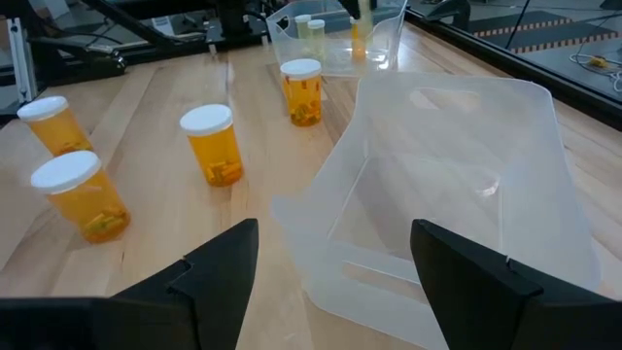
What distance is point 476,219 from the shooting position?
0.243 meters

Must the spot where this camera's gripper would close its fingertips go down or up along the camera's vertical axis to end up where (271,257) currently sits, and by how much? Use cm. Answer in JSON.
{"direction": "down", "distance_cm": 4.0}

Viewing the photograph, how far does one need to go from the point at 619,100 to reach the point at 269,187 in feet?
1.197

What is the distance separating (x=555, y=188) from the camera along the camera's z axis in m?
0.176

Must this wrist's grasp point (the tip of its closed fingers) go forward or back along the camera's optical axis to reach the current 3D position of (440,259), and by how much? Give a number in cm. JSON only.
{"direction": "back", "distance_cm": 2.2}

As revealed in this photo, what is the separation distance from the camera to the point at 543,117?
0.215 meters

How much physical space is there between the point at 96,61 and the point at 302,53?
38.5 centimetres

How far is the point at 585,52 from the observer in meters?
2.537

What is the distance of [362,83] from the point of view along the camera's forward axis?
277 mm

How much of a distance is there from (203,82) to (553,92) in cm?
49.2

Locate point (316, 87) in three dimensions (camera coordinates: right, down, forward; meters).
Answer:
(0.008, -0.099, 0.353)

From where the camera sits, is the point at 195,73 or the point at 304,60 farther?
the point at 195,73

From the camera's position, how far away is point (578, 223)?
144mm

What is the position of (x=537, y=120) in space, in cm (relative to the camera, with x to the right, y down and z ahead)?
(16.5, -4.1, 22.5)

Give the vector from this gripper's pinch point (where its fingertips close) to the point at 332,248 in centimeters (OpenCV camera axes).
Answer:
(0.1, 1.5, 3.8)

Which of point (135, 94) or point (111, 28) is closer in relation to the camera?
point (135, 94)

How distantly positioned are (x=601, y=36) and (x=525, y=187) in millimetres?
3695

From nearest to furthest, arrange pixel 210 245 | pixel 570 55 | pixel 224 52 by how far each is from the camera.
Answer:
pixel 210 245 < pixel 224 52 < pixel 570 55

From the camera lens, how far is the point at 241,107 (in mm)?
430

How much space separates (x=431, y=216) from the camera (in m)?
0.250

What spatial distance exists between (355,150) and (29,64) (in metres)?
0.595

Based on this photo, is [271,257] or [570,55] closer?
[271,257]

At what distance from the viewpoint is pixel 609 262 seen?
205 mm

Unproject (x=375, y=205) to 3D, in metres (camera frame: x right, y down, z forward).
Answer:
(0.056, 0.024, 0.265)

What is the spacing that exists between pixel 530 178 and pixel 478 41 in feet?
1.186

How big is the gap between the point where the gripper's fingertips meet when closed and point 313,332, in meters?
0.108

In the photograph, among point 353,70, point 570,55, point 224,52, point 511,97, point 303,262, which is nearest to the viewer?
point 303,262
